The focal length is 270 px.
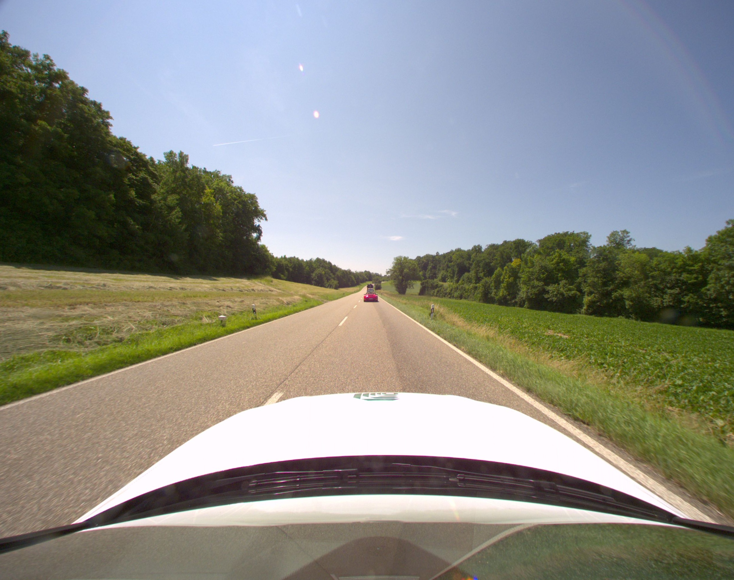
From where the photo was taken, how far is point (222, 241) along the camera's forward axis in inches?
2212

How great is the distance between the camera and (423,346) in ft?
24.3

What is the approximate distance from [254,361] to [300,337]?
3.14 m

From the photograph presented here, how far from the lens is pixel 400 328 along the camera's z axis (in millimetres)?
10758

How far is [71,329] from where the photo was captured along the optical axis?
7913 millimetres

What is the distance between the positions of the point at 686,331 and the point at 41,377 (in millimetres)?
57420

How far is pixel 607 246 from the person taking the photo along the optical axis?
61522mm

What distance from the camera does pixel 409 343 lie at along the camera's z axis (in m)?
7.79

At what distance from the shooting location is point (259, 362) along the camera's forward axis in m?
5.93

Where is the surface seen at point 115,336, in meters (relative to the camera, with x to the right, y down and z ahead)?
(-8.10, 1.49, 8.65)

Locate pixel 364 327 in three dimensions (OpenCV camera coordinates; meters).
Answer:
(-0.30, 1.58, 11.17)

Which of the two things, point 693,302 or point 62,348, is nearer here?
point 62,348

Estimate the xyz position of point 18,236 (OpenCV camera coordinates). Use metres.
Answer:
(-25.41, -3.67, 19.72)

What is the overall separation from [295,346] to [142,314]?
25.2ft

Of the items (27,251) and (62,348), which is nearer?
(62,348)

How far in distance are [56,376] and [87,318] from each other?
5720 millimetres

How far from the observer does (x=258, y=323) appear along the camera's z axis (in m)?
12.9

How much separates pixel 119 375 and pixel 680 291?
7271 cm

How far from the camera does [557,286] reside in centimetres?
6808

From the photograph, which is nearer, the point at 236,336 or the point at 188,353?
the point at 188,353

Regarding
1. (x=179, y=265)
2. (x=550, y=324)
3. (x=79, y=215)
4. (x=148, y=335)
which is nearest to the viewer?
(x=148, y=335)

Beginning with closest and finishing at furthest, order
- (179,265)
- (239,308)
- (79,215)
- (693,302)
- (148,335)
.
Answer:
1. (148,335)
2. (239,308)
3. (79,215)
4. (179,265)
5. (693,302)

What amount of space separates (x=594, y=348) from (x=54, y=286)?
90.2 feet
